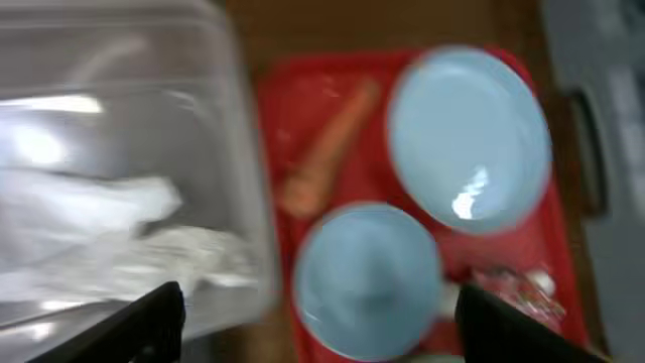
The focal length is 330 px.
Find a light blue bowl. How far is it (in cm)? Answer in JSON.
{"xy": [368, 266], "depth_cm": 29.8}
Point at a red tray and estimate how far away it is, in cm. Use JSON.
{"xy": [303, 90], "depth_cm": 29.9}
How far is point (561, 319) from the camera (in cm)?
35.1
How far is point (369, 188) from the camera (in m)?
0.307
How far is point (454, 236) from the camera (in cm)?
32.5
